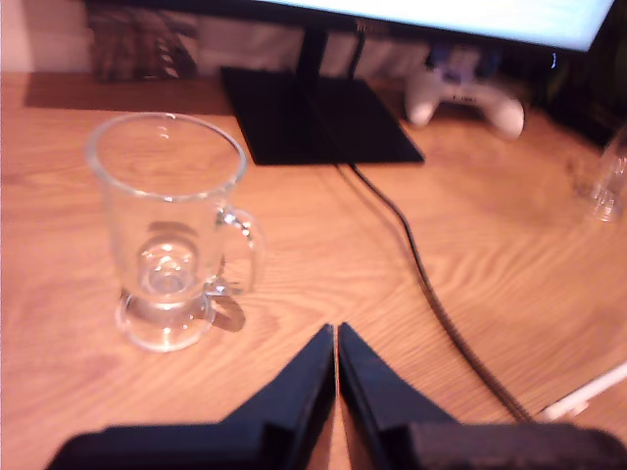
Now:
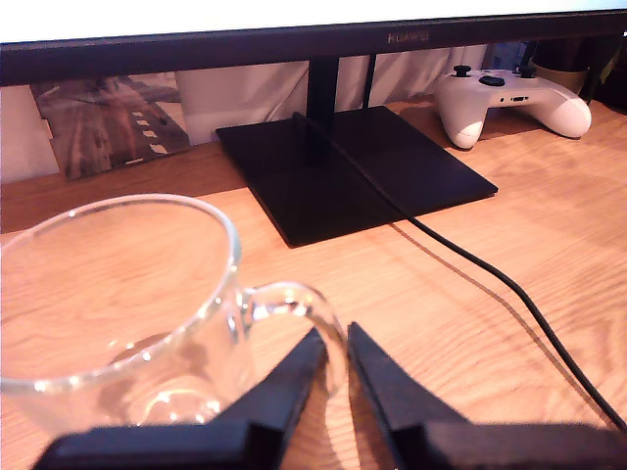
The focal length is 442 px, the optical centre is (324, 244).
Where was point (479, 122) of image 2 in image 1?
[431, 110]
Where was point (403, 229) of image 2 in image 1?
[343, 171]
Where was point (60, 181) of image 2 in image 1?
[91, 79]
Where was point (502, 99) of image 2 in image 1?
[454, 96]
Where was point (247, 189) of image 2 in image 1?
[234, 117]
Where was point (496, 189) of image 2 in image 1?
[424, 160]
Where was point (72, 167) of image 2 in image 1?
[102, 71]
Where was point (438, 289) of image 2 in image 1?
[353, 213]
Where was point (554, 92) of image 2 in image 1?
[498, 101]
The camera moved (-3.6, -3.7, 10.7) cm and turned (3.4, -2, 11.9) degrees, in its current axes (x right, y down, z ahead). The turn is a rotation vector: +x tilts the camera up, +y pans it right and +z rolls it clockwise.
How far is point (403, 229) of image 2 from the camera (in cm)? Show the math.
In image 1: (343, 171)
Lens distortion: small
Corrected for the turn = (343, 171) rotated by (-3.4, 2, -11.9) degrees = (345, 194)
Disparity in x = 345 − 403 = -58 px
Pixels from centre = 345 − 324 = 21 px
Depth = (focal length × move right − pixels from centre × move ahead) / disparity = (442 × (-3.6) − 21 × 10.7) / (-58) = (-1591.2 − 224.7) / (-58) = -1815.9 / (-58) = 31.3 cm
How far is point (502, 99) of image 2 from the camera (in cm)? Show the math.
In image 1: (454, 96)
Lens distortion: small
Corrected for the turn = (454, 96) rotated by (-3.4, 2, -11.9) degrees = (438, 98)
Disparity in x = 438 − 502 = -64 px
Pixels from centre = 438 − 324 = 114 px
Depth = (focal length × move right − pixels from centre × move ahead) / disparity = (442 × (-3.6) − 114 × 10.7) / (-64) = (-1591.2 − 1219.8) / (-64) = -2811 / (-64) = 43.9 cm
